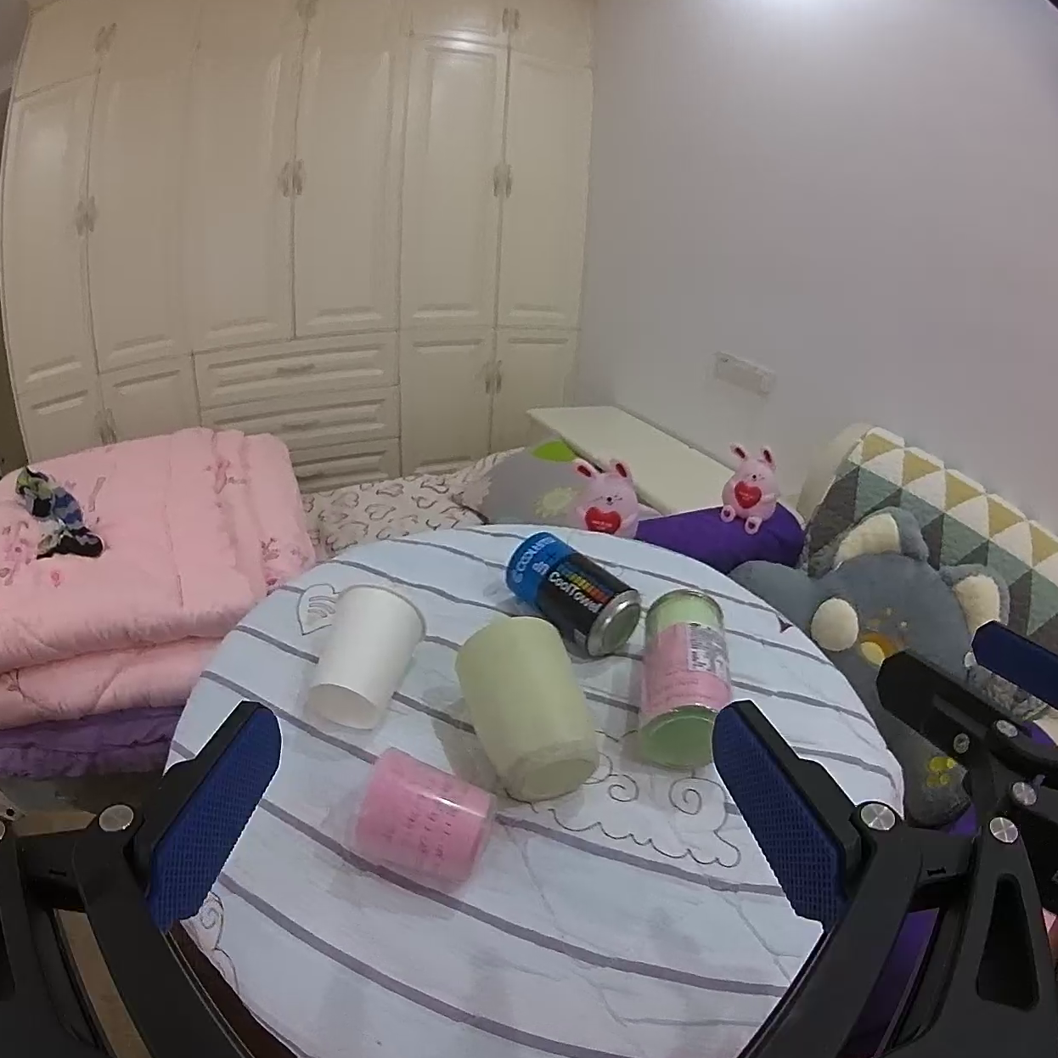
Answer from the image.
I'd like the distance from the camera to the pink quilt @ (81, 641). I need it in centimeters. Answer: Approx. 63.4 centimeters
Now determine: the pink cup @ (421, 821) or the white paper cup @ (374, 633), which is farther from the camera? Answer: The white paper cup
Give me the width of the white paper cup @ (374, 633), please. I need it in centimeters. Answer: Approx. 6.0 centimeters
